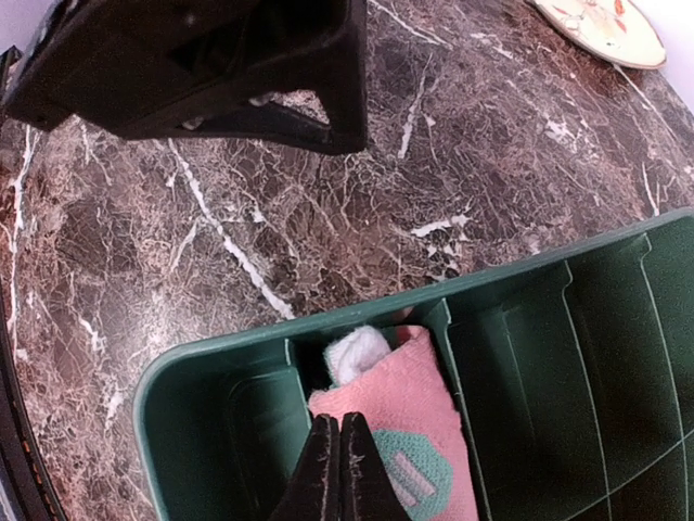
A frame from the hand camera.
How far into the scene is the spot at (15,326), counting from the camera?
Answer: Looks like 204 millimeters.
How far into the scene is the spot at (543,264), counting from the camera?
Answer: Looks like 131 millimeters.
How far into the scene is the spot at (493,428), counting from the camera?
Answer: Looks like 189 millimeters.
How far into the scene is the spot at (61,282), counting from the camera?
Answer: Looks like 215 millimeters.
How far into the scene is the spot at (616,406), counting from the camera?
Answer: Looks like 176 millimeters.
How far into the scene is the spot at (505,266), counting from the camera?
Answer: Looks like 130 millimeters.
